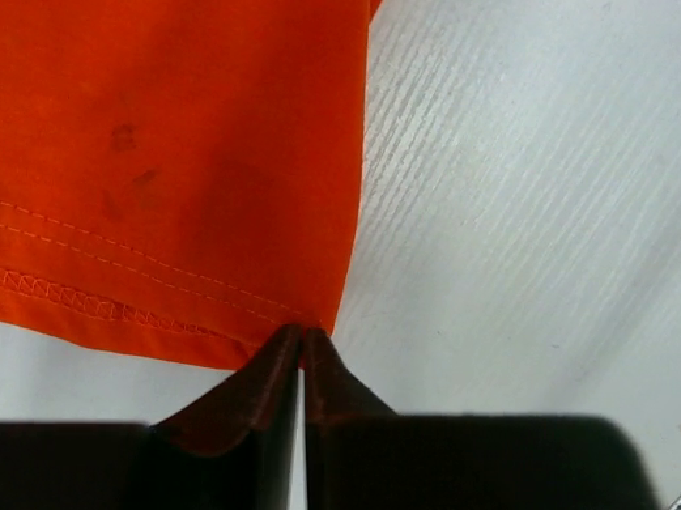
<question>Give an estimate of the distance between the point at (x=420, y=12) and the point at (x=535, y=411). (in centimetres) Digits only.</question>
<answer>13.9</answer>
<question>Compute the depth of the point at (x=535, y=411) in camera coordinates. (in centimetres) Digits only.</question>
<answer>18.5</answer>
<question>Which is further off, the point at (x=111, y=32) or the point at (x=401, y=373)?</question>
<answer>point at (x=401, y=373)</answer>
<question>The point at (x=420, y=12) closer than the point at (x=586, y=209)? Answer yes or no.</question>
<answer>Yes.</answer>
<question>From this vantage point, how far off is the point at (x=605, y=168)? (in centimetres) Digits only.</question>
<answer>15.2</answer>
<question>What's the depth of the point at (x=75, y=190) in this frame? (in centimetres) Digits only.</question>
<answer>13.0</answer>
